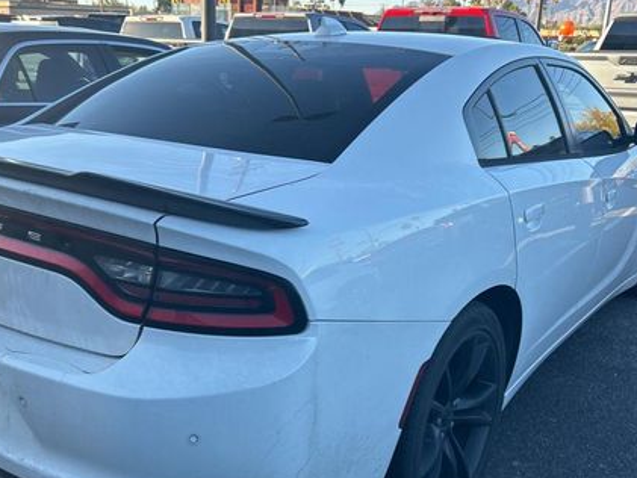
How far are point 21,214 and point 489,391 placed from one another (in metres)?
1.68

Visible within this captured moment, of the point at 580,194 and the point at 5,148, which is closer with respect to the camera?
the point at 5,148

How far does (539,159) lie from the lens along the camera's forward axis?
3.12m

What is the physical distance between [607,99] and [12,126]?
304 cm

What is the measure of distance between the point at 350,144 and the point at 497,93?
33.1 inches

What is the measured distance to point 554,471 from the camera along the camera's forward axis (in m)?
3.08

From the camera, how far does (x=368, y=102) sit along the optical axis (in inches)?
104

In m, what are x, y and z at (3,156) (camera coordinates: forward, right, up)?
(2.24, -0.91, 0.24)

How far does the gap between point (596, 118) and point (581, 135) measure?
0.45m

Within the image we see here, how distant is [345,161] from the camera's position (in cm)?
232

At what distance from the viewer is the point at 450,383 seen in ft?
8.33

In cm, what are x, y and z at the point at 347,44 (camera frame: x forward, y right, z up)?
(323, 11, 78)

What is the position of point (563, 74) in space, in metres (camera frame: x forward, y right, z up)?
(3.76, 1.13, 0.75)

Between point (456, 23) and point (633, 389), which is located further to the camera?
point (456, 23)

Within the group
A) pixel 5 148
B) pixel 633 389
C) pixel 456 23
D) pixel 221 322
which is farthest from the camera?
pixel 456 23

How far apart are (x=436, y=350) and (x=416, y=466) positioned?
357 mm

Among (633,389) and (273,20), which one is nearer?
(633,389)

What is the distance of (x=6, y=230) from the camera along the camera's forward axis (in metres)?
2.01

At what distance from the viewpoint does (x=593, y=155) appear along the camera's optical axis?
3.66m

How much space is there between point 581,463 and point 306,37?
2.09m

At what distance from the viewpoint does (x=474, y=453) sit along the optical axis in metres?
2.75

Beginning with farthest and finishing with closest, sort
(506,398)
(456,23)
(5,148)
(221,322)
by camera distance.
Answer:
(456,23) > (506,398) > (5,148) > (221,322)

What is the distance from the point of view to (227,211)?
70.4 inches
